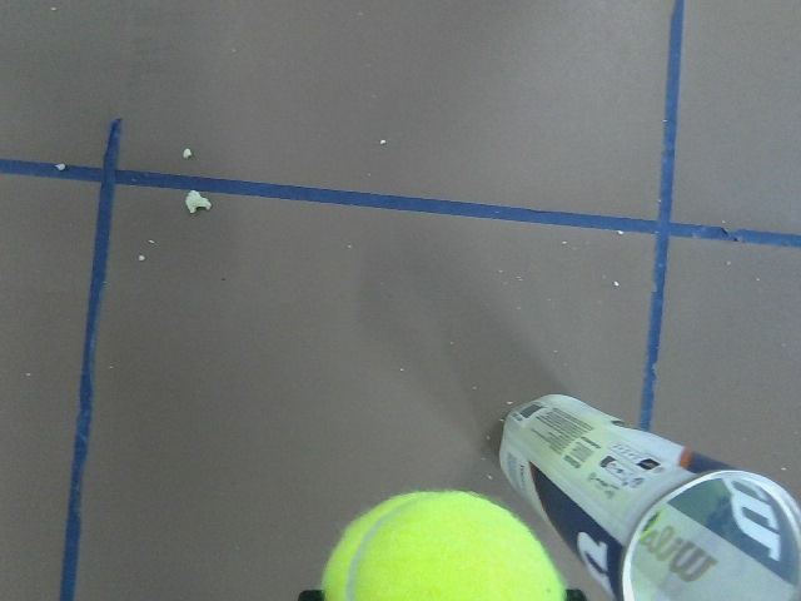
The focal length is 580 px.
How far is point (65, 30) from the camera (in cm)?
39.9
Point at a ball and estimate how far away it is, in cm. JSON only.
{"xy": [393, 566], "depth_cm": 16.5}
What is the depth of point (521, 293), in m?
0.426
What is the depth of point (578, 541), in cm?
27.0
